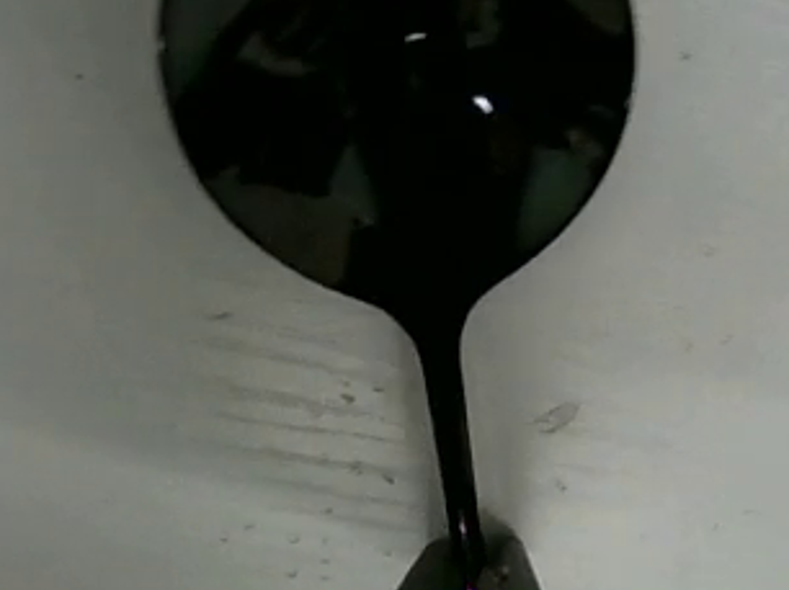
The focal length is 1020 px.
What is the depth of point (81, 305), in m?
0.114
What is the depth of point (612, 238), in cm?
10.9
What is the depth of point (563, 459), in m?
0.136
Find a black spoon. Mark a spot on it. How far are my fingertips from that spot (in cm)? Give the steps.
Where the fingertips would meet: pixel (477, 562), depth ≈ 14.9 cm
Black spoon: pixel (395, 47), depth ≈ 9.1 cm
Ahead = object depth − fingertip depth = 9.1 − 14.9 = -5.8 cm
Right of the fingertips ≈ -0.5 cm
Down from the fingertips ≈ -5.4 cm
Distance = √(ahead² + right² + down²) = √((-5.8)² + (-0.5)² + (-5.4)²) = 7.9 cm
